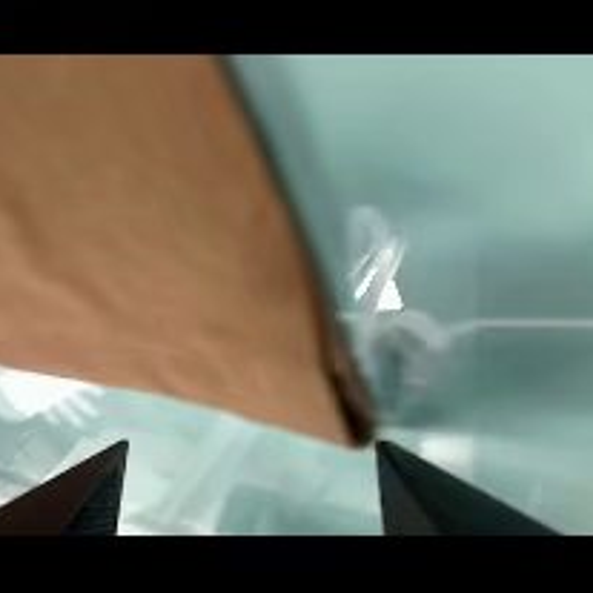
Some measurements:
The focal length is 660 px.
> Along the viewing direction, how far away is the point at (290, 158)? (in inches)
6.1
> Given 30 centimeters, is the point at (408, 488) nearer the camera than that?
yes
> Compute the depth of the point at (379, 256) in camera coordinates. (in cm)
16.1
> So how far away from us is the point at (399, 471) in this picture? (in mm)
173
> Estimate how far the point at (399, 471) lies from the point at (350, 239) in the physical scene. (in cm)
6.3
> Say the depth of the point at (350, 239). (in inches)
6.3
